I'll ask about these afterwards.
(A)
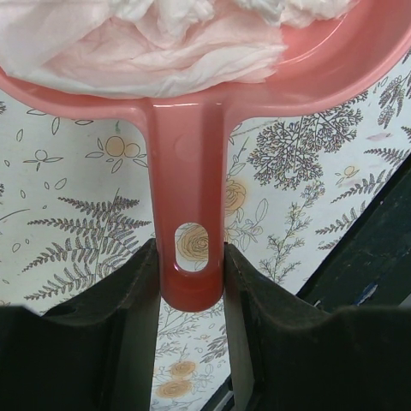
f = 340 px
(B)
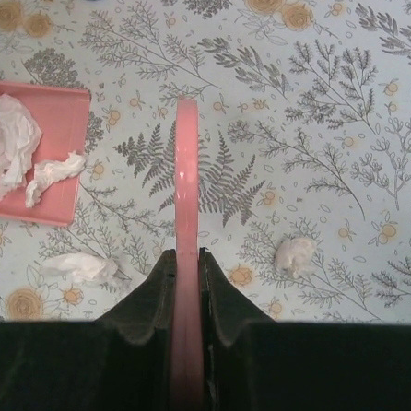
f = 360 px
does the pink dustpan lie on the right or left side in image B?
left
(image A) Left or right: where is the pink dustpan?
right
